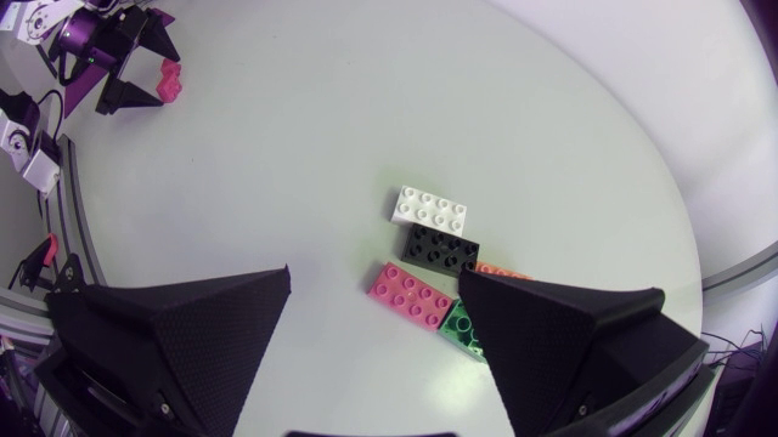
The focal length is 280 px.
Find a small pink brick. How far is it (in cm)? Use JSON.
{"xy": [401, 291], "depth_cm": 20.9}
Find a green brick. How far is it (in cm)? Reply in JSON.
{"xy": [455, 329], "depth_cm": 20.2}
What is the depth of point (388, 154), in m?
0.28
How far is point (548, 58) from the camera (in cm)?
42.5
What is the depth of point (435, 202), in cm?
24.8
